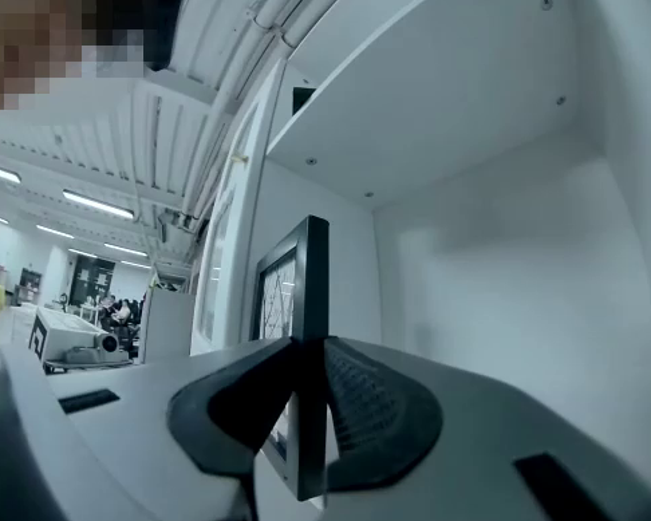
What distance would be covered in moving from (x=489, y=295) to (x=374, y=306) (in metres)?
0.175

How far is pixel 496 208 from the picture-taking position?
224 millimetres

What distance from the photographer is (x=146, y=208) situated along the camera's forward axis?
263.9cm

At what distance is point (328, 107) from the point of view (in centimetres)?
18.5

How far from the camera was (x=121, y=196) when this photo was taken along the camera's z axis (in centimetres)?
220.7

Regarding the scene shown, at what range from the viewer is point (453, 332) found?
0.825 feet

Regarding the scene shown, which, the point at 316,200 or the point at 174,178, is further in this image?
the point at 174,178

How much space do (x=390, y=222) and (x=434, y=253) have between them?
0.100 meters

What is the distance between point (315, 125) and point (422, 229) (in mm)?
223

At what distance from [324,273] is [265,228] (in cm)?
14.5

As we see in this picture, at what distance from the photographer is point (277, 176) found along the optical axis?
10.21 inches

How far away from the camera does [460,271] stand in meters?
0.257

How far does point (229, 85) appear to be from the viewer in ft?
2.653

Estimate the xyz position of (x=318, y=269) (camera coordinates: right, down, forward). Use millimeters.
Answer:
(-4, 6, 117)

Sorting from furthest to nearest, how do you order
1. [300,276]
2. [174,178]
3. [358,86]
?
[174,178]
[358,86]
[300,276]

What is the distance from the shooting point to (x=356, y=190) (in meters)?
0.337

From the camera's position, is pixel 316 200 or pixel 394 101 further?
pixel 316 200

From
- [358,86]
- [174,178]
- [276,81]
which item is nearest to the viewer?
[358,86]

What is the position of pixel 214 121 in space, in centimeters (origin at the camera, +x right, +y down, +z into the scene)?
(-72.5, -91.5, 103.3)

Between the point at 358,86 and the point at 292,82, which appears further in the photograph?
the point at 292,82

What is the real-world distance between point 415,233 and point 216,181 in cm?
193.4

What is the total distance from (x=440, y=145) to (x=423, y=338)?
0.273 metres

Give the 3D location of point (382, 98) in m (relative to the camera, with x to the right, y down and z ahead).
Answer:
(0.064, -0.169, 0.172)
